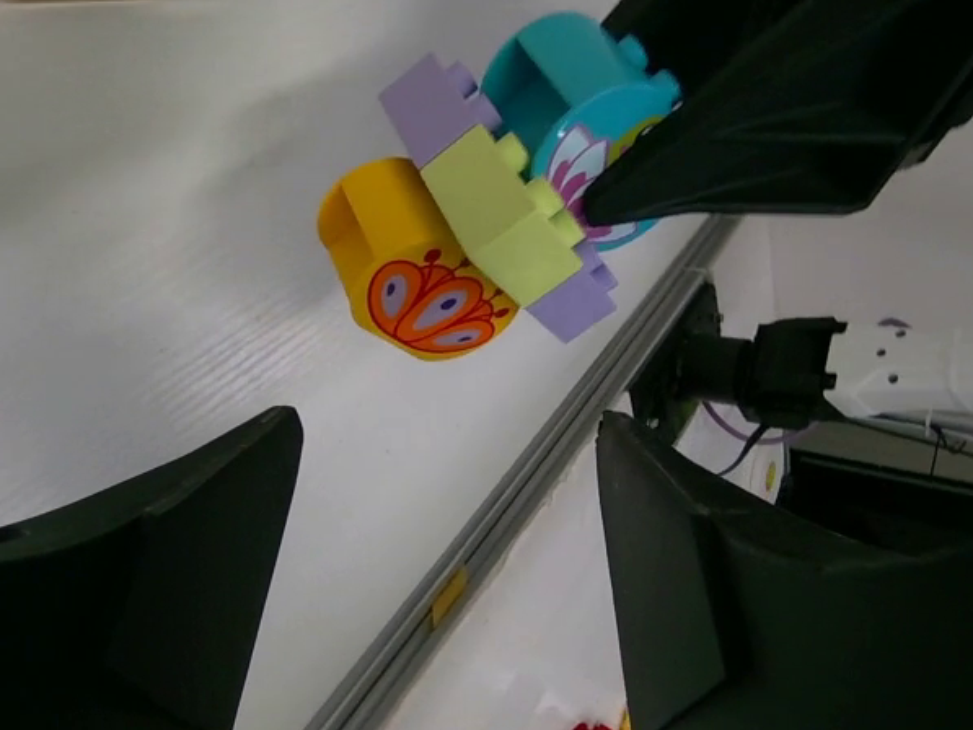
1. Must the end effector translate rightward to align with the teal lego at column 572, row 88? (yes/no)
Yes.
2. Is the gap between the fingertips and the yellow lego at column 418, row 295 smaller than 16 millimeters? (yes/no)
No.
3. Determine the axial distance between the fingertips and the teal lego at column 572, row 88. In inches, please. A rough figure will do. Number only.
2
